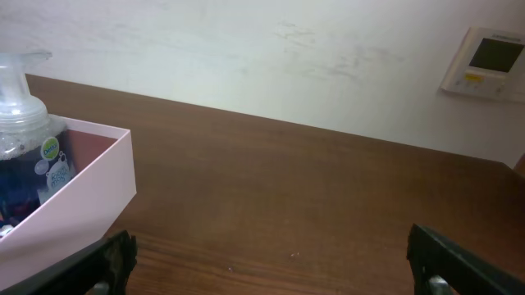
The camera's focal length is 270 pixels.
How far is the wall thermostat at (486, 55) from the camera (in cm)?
52.0
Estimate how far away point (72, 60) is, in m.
0.605
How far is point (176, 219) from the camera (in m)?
0.321
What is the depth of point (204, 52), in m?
0.576
